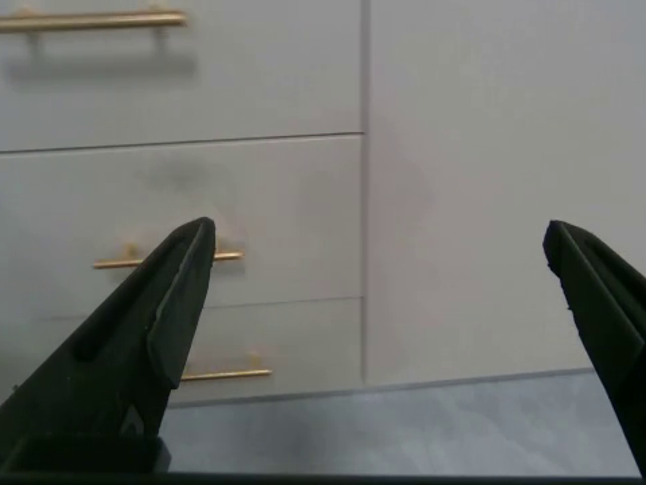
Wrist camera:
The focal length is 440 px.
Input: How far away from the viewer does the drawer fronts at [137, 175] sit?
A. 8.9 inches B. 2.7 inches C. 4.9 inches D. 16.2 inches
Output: D
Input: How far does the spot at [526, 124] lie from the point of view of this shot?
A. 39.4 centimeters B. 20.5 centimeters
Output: A
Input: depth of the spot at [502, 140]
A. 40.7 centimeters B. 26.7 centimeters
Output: A
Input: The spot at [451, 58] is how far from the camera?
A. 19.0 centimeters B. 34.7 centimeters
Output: B
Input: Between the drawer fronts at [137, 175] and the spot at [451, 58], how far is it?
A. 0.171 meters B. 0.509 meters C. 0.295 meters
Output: C
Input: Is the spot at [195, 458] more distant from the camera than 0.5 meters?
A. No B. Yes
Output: B
